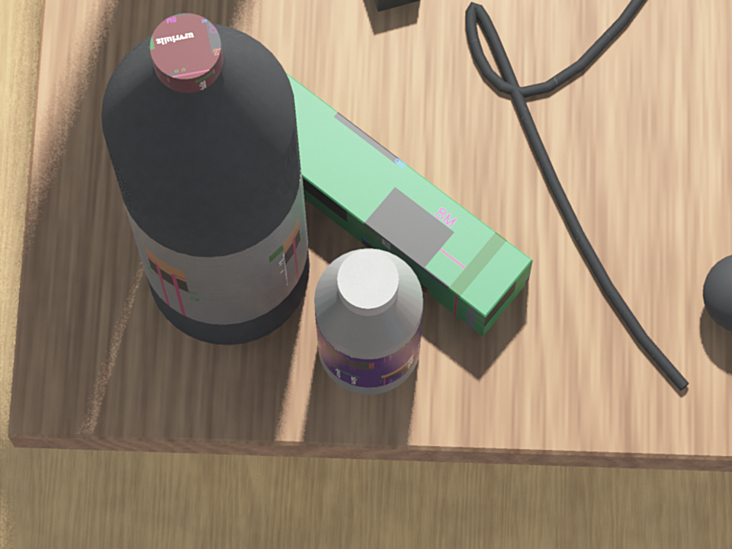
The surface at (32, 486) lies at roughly 2.24 m from the camera.
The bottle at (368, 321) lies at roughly 1.24 m from the camera.
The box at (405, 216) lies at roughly 1.32 m from the camera.
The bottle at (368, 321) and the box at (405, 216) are 0.10 m apart.
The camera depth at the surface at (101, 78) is 1.39 m.
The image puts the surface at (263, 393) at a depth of 1.33 m.
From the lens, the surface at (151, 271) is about 1.27 m away.
